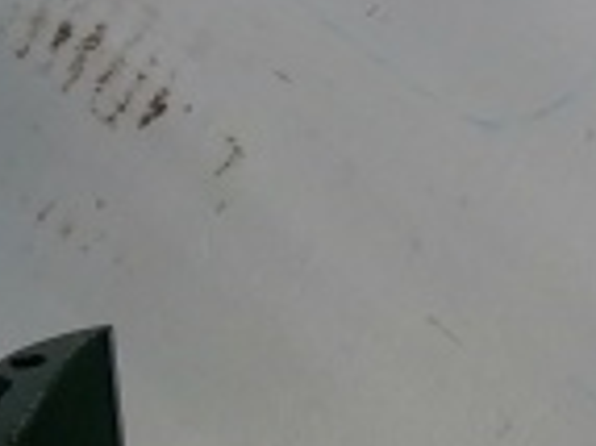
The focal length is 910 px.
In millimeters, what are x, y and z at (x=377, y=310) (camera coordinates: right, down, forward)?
(28, 31, 318)

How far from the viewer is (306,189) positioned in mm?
328

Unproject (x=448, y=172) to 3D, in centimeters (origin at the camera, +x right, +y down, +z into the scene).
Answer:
(5.4, -1.7, 32.3)

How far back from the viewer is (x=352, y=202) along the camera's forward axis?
0.326 meters

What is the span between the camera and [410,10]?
33.5 centimetres

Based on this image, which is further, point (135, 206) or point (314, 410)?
point (135, 206)

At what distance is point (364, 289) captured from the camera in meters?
0.320

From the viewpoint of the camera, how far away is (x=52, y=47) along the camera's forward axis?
1.146ft

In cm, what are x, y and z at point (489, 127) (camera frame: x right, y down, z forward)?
(6.9, -3.4, 32.4)

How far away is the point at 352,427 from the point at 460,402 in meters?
0.039

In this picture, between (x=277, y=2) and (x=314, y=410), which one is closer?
(x=314, y=410)

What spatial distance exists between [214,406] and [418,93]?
13.3cm

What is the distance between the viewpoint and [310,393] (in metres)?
0.316

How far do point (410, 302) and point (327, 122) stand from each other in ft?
0.234

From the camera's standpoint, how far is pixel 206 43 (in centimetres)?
34.2

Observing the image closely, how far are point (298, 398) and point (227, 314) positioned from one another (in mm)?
39

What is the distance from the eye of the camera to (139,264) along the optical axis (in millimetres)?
331

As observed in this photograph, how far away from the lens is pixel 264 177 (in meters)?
0.331

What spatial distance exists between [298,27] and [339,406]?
13.8cm

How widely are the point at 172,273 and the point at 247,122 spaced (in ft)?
0.199
